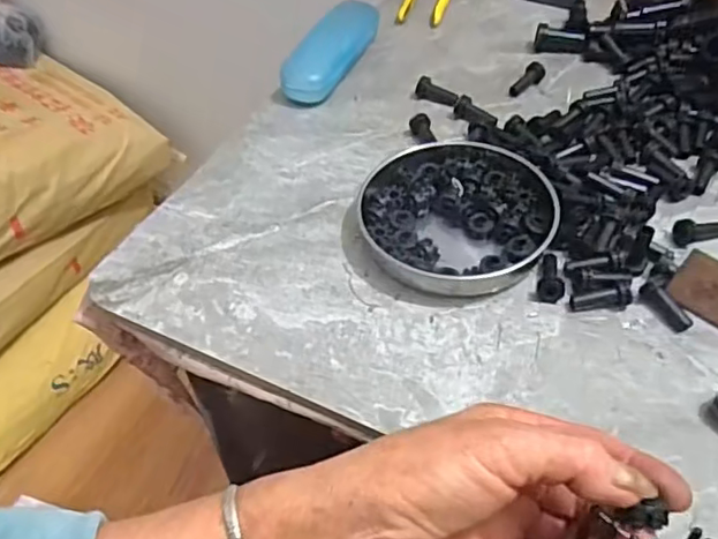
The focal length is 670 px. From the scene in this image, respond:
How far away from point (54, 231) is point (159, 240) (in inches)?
29.41

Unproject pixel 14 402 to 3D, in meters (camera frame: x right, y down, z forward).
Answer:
(-0.617, 0.238, 1.189)

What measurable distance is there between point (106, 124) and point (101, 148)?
62 mm

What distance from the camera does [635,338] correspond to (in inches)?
17.25

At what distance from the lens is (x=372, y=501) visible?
9.31 inches

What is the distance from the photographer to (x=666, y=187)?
0.527 m

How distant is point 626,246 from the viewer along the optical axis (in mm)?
479

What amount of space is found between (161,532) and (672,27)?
638 millimetres

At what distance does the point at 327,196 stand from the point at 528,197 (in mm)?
155

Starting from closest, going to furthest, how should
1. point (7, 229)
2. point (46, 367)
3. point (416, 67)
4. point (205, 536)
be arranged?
point (205, 536)
point (416, 67)
point (7, 229)
point (46, 367)

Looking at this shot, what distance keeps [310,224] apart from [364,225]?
54 millimetres

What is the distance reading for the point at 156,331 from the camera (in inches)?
17.91

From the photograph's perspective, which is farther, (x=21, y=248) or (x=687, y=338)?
(x=21, y=248)

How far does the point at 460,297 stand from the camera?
46.4 centimetres

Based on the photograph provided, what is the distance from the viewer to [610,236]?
486 millimetres

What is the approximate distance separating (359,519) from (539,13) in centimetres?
64.0

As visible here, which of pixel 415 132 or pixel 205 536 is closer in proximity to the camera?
pixel 205 536

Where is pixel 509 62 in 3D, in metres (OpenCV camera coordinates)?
(0.146, -0.199, 0.662)

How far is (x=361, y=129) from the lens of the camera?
603 millimetres

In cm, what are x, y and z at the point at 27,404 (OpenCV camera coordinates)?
(-60.4, 24.5, 120.7)

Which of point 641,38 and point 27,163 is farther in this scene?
point 27,163

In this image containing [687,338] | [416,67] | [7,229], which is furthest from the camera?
[7,229]

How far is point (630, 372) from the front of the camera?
0.421 m
